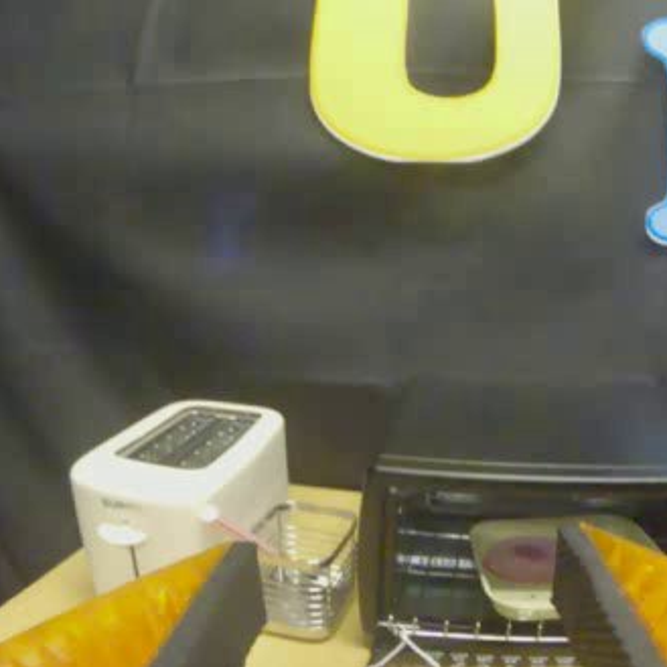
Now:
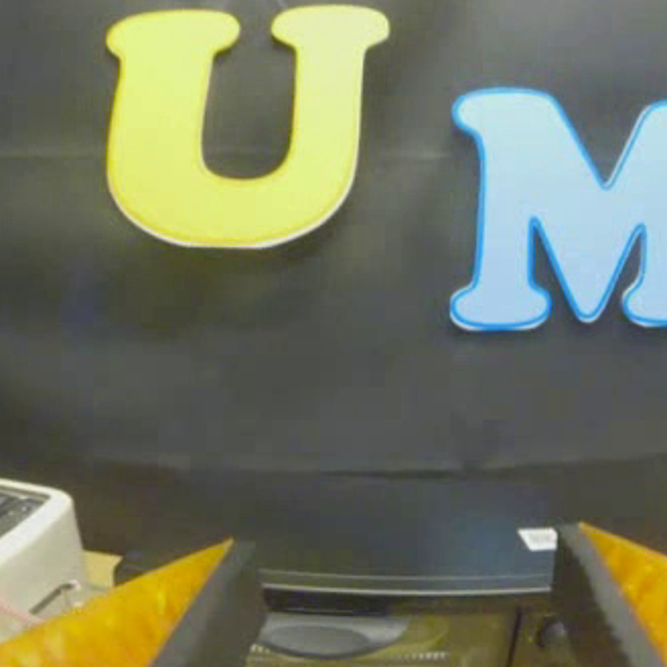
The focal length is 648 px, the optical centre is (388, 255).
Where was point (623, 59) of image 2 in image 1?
out of view
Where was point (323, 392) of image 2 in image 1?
[530, 309]
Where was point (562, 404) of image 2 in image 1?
out of view
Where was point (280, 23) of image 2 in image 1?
out of view
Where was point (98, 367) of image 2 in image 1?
[301, 289]
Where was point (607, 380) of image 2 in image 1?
out of view
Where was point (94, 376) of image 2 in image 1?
[296, 297]
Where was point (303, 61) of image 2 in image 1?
out of view
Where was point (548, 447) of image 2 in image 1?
out of view
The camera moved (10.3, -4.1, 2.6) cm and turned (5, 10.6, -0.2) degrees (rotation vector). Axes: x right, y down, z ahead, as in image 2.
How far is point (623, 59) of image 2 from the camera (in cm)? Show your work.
In image 1: out of view, so can't triangulate
Depth ~ 81.3 cm
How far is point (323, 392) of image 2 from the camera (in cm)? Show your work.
In image 1: (530, 309)
Lens distortion: too large to triangulate
Depth ~ 73.8 cm
